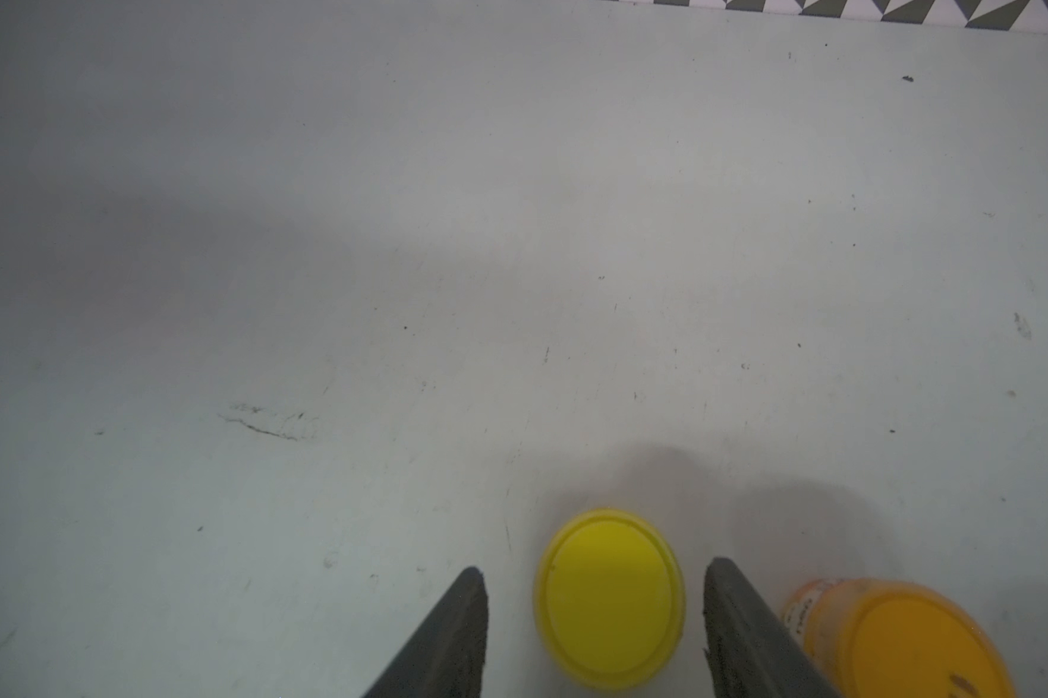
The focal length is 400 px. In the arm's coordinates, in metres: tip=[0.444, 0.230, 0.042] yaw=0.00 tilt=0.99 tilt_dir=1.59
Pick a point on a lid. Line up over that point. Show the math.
Lid: pixel (610, 595)
Spot straight below the gripper: (589, 586)
Error right in the picture ~ 0.005 m
Error up in the picture ~ -0.002 m
Picture right, in the arm's axes = (cos(yaw), sin(yaw)) = (cos(0.00), sin(0.00)) = (1.000, 0.000)
Picture up, in the arm's axes = (-sin(yaw), cos(yaw)) = (0.000, 1.000)
Move = error right * picture right + error up * picture up = 0.005 * (1.000, 0.000) + (-0.002) * (0.000, 1.000) = (0.005, -0.002) m
Target = tip + move = (0.444, 0.230) + (0.005, -0.002) = (0.449, 0.228) m
Distance to move = sqrt(0.005**2 + (-0.002)**2) = 0.005 m
Already lined up (within 0.02 m)? 0.005 < 0.02, so yes
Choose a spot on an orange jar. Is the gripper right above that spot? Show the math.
Orange jar: pixel (898, 639)
Spot straight below the gripper: (589, 586)
Error right in the picture ~ 0.067 m
Error up in the picture ~ -0.009 m
Picture right, in the arm's axes = (cos(yaw), sin(yaw)) = (cos(0.00), sin(0.00)) = (1.000, 0.000)
Picture up, in the arm's axes = (-sin(yaw), cos(yaw)) = (0.000, 1.000)
Move = error right * picture right + error up * picture up = 0.067 * (1.000, 0.000) + (-0.009) * (0.000, 1.000) = (0.067, -0.009) m
Target = tip + move = (0.444, 0.230) + (0.067, -0.009) = (0.511, 0.221) m
Distance to move = sqrt(0.067**2 + (-0.009)**2) = 0.068 m
Lined up (within 0.02 m)? 0.068 >= 0.02, so no
